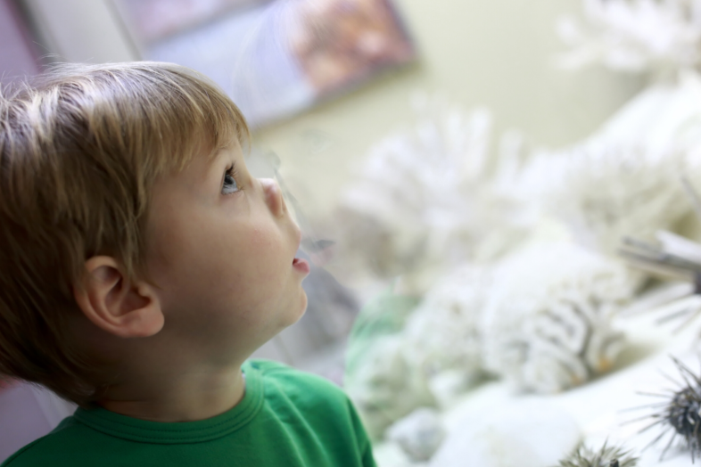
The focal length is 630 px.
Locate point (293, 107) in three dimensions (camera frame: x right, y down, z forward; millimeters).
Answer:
(-91, -204, 1024)

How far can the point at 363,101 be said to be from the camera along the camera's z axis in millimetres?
1099

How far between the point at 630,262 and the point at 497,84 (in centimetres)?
55

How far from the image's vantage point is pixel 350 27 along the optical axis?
3.44ft

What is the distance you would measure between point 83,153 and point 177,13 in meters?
0.64

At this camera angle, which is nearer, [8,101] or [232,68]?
[8,101]

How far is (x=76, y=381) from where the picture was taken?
0.56 metres

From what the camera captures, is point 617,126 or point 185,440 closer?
point 185,440

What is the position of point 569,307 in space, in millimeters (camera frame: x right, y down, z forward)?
(290, 99, 816)

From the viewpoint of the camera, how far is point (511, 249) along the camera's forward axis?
4.21 ft

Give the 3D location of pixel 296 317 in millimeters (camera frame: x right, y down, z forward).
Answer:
(-51, 81, 603)

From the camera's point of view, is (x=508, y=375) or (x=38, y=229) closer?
(x=38, y=229)

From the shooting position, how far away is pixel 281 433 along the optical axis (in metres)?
0.64

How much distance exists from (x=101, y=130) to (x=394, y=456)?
586mm

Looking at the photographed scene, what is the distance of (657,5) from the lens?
1.33 m

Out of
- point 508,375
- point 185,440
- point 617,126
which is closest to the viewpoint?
point 185,440

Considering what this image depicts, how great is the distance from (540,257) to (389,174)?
1.29 feet

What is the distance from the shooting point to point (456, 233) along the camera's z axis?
1.29m

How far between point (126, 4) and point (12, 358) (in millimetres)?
705

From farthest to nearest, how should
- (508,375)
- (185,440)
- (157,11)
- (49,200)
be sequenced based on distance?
(157,11)
(508,375)
(185,440)
(49,200)

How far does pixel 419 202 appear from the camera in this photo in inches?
50.7

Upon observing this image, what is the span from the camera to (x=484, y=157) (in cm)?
132

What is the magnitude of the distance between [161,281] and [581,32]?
1209 mm
